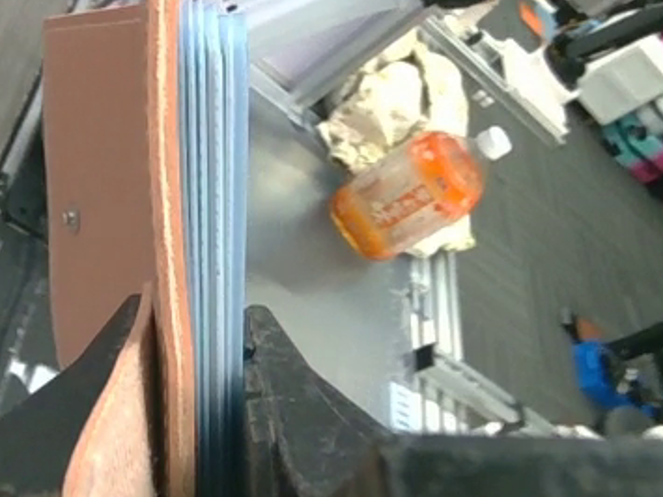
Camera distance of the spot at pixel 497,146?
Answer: 85.7 centimetres.
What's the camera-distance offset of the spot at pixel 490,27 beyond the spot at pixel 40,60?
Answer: 95.5 centimetres.
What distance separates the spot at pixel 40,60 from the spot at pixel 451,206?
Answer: 43.9 centimetres.
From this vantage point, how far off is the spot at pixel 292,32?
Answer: 58.0 centimetres.
